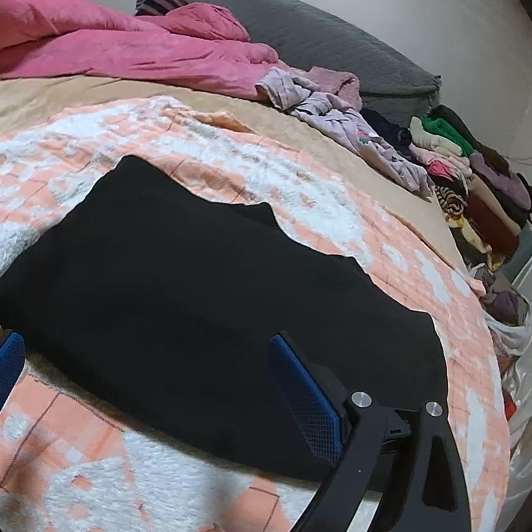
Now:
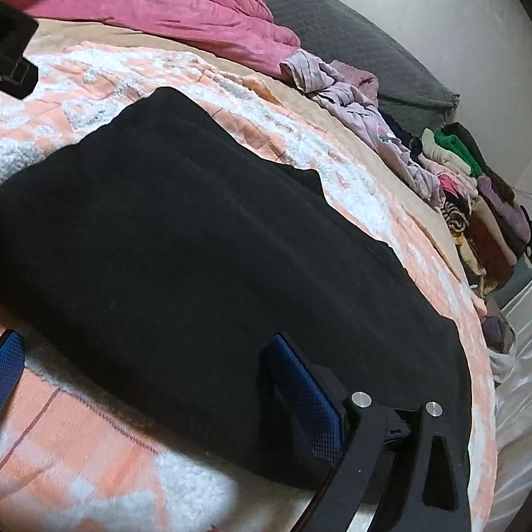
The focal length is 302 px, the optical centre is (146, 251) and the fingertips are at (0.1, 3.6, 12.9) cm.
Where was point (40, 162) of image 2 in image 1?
[37, 241]
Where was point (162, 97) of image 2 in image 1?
[125, 167]
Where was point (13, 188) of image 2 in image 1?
[20, 263]
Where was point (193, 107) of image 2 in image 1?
[152, 170]
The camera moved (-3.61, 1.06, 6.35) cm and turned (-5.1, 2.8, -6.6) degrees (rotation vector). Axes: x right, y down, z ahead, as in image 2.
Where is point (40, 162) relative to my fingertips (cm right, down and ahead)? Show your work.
In image 1: (37, 241)
Lens distortion: too large to triangulate
Estimated depth ≈ 14.1 cm
Right of the camera ≈ -5.3 cm
Down from the camera ≈ -4.4 cm
Offset = (right, down, depth) − fingertips = (-5.3, -4.4, 14.1) − (0.1, 3.6, 12.9) = (-5.4, -8.0, 1.2) cm
Between the fingers? no
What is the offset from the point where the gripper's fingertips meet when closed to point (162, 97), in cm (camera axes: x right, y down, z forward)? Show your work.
In image 1: (125, 167)
Lens distortion: significant, but it mostly cancels in the depth
Without the rotation = (125, 167) rotated by (5.1, -2.8, 6.6) degrees = (121, 134)
Disparity in x = 121 − 162 = -41 px
Pixels from centre = 121 − 146 = -25 px
Depth = (focal length × move right − pixels from centre × move ahead) / disparity = (302 × (-3.61) − (-25) × 6.35) / (-41) = (-1090.22 − (-158.75)) / (-41) = -931.47 / (-41) = 22.7 cm
Right of the camera ≈ 1.4 cm
Down from the camera ≈ -12.8 cm
Offset = (right, down, depth) − fingertips = (1.4, -12.8, 22.7) − (0.1, 3.6, 12.9) = (1.3, -16.4, 9.8) cm
Between the fingers? no
